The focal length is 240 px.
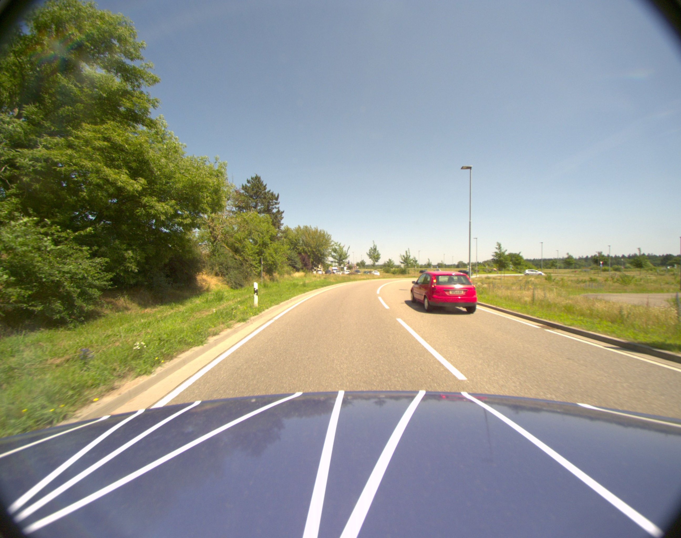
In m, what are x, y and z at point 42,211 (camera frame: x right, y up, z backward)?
(-11.20, 2.24, -8.97)

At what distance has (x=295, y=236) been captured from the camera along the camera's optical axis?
195ft

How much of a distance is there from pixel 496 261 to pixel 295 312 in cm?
3168

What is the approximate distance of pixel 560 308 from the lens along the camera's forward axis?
9.53m

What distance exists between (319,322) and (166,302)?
27.5ft

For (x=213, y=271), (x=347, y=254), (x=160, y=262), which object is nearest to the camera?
(x=160, y=262)

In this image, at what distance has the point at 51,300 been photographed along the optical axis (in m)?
6.50

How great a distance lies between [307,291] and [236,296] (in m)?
4.39

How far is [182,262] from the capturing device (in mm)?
12536

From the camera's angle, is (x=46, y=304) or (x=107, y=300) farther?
(x=107, y=300)

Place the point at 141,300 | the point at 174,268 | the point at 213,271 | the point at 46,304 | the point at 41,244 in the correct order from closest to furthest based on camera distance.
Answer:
1. the point at 41,244
2. the point at 46,304
3. the point at 141,300
4. the point at 174,268
5. the point at 213,271

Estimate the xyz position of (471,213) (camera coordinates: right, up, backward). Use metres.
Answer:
(8.33, 3.75, -15.39)

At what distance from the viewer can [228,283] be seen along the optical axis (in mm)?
17223

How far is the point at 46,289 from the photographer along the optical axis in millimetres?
6386

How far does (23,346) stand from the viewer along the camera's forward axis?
5161 millimetres

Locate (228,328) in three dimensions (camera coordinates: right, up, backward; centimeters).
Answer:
(-303, -152, -639)

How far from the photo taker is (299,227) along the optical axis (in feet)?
206

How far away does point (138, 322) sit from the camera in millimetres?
8089

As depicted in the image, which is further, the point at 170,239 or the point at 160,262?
the point at 160,262

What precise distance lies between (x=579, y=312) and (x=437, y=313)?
5.15m

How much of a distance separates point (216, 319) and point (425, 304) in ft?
22.6

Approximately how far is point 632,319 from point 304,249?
5789cm
